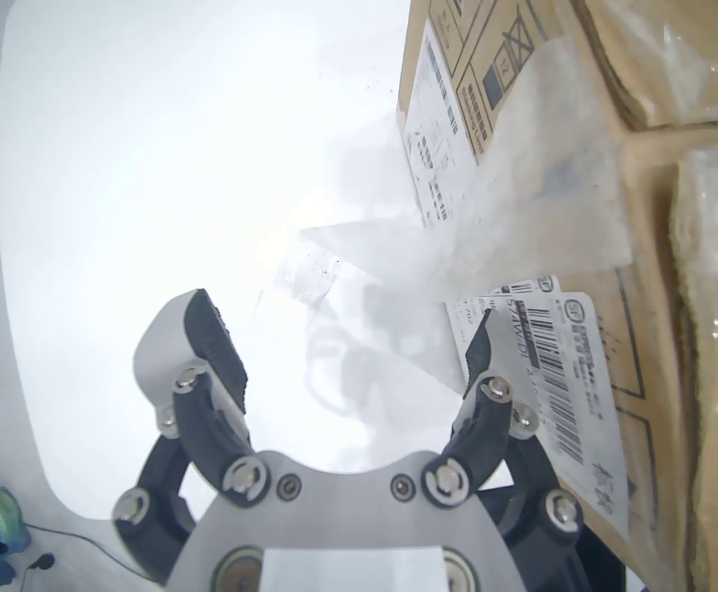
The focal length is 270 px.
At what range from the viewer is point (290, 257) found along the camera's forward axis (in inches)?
8.49

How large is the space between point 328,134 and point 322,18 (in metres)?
0.10

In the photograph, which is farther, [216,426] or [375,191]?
[375,191]

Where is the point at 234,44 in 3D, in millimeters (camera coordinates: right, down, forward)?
(-98, -217, 214)

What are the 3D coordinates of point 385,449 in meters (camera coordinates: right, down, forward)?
(0.030, 0.124, 0.216)

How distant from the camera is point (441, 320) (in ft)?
0.69

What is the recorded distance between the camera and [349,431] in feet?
0.71

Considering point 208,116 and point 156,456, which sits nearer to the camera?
point 156,456

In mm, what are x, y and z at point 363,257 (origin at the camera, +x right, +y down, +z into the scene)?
(11, -32, 213)

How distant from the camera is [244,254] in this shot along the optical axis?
8.58 inches

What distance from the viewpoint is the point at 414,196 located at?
0.21m

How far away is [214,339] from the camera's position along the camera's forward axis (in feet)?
0.32

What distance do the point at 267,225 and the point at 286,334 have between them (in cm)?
9.1

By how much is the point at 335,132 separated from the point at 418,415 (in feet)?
0.78

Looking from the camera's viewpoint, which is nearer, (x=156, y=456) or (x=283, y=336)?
(x=156, y=456)

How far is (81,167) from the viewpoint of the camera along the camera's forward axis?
226 mm

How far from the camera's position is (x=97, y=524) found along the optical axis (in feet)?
0.79

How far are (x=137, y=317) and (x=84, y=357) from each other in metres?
0.07

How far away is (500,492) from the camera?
0.690ft

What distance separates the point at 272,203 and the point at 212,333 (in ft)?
0.49

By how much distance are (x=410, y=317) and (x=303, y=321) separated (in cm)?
8.6
